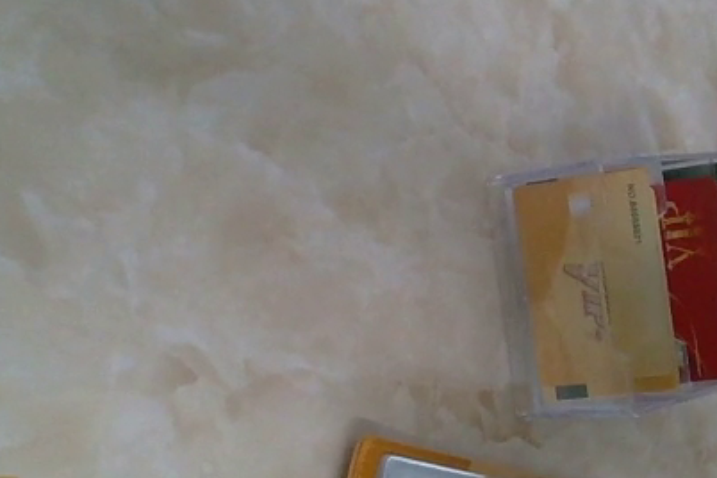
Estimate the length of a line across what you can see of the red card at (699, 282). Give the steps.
Physical size ≈ 8.7 cm
Opposite edges: (685, 180), (713, 379)
Size in the image = √((713 - 685)² + (379 - 180)²) = 201 px
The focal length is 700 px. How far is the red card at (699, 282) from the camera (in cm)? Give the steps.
Depth = focal length × physical size / size in the image = 700 × 8.7 / 201 = 30.3 cm
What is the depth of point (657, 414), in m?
0.36
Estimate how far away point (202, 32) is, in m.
0.23
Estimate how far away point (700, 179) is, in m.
0.30
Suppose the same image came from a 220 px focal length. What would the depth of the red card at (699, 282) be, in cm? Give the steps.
Depth = focal length × physical size / size in the image = 220 × 8.7 / 201 = 9.5 cm
